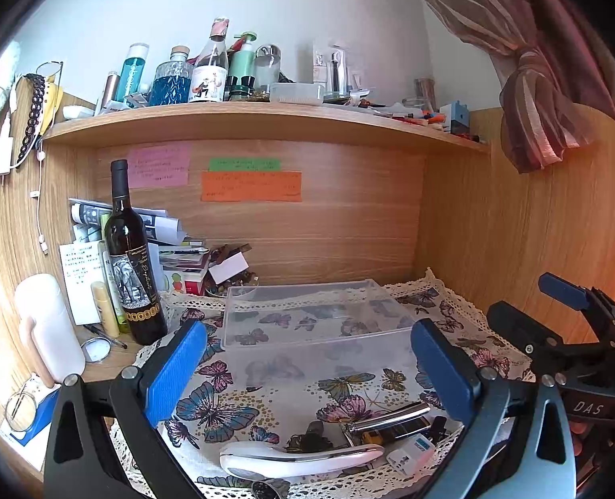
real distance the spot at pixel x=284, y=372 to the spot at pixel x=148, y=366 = 23 centimeters.
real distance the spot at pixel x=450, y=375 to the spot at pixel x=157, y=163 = 54 centimeters.
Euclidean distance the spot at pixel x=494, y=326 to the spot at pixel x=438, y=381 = 7 centimeters.
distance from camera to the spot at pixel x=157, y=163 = 41 centimeters.
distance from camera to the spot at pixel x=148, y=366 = 7 centimeters.
